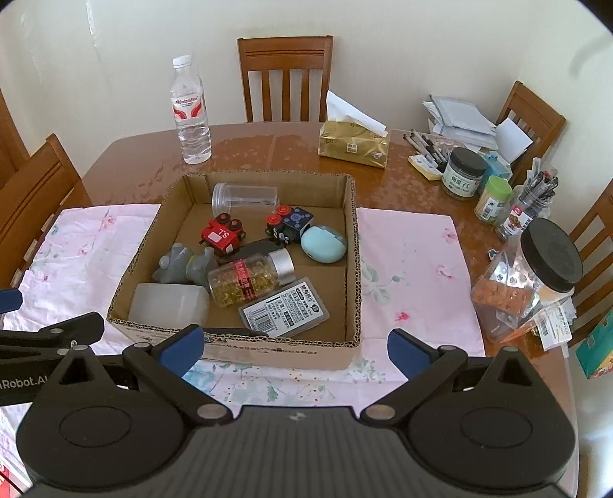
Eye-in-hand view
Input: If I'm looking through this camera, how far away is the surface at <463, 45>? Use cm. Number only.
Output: 81.5
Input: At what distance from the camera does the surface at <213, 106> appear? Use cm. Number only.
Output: 116.4
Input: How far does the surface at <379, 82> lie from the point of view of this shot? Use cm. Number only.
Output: 105.2
